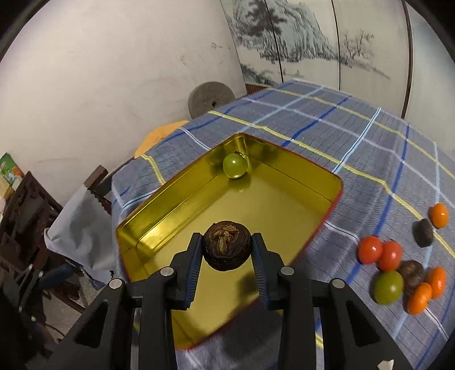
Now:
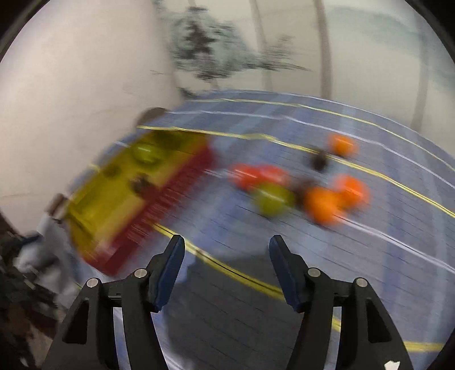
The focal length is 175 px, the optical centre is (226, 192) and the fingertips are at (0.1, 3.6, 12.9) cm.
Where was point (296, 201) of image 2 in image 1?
[403, 289]
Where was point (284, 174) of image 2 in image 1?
[398, 250]
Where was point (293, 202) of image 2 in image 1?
[400, 290]
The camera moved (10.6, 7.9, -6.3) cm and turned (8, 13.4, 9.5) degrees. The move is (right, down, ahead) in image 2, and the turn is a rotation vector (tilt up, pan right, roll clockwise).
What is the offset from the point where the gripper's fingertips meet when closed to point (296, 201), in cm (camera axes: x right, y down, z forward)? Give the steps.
In image 1: (403, 289)
Lens distortion: too large to triangulate
Depth by eye ≈ 18.0 cm
Right of the camera ≈ 7.6 cm
Down from the camera ≈ 1.0 cm
Offset = (right, down, depth) - fingertips = (7.6, 1.0, 18.0) - (0.1, 3.6, 12.9) = (7.5, -2.6, 5.1) cm
Between the fingers? no
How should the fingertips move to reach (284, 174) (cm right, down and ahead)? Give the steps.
In image 1: (398, 250)
Lens distortion: too large to triangulate
Depth by eye ≈ 19.5 cm
Right of the camera ≈ 6.7 cm
Down from the camera ≈ -2.0 cm
Offset = (right, down, depth) - fingertips = (6.7, -2.0, 19.5) - (0.1, 3.6, 12.9) = (6.6, -5.6, 6.6) cm
Between the fingers? no
